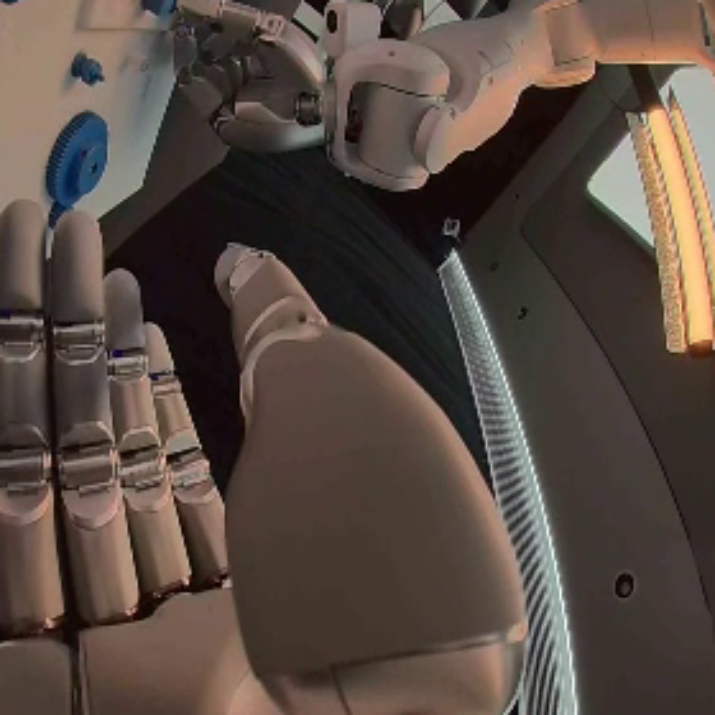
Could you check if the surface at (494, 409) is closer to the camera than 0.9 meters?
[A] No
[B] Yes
A

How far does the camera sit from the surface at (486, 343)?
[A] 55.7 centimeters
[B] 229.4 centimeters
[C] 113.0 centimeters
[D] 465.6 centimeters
B

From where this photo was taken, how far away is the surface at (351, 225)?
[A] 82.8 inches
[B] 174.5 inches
A

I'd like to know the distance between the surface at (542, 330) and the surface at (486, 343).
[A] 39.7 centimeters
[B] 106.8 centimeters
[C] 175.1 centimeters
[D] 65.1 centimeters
A

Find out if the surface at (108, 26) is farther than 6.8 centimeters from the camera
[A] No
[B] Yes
B

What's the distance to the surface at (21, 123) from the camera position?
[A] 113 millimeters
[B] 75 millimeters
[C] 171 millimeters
A

